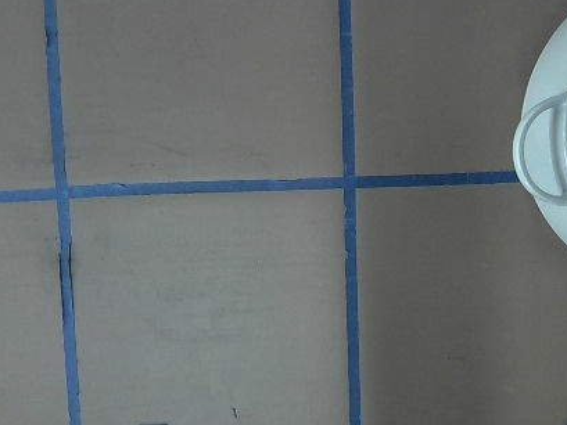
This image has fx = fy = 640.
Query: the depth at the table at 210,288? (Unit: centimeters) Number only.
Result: 54.5
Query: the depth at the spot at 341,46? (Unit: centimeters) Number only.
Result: 52.2
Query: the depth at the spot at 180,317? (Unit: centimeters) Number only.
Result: 54.9
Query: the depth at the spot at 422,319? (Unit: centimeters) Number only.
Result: 53.7
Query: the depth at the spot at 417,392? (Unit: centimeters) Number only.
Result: 54.2
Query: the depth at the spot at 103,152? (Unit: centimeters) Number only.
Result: 54.1
